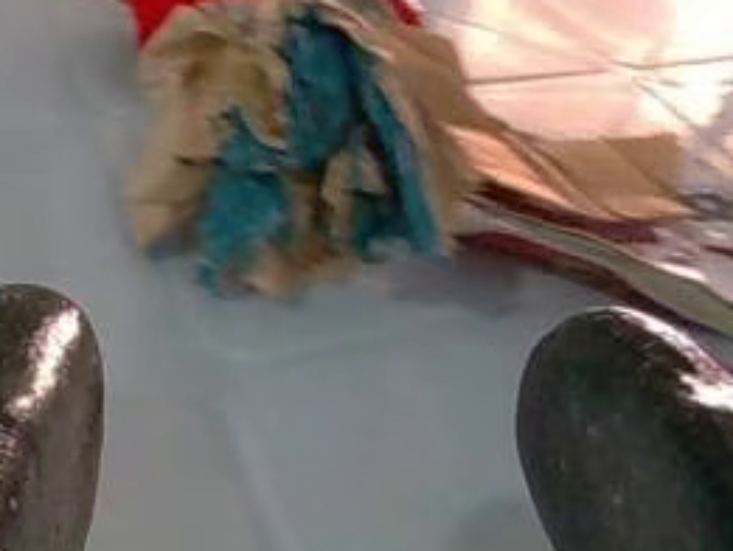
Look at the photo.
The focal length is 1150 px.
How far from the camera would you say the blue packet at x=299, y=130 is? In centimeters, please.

About 25.1 cm

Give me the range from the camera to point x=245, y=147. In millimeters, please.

About 254 mm

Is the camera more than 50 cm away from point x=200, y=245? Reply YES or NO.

NO

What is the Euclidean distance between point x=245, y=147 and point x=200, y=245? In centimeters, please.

About 2.5 cm

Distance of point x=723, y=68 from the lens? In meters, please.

About 0.478 m

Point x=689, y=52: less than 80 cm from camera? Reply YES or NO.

YES

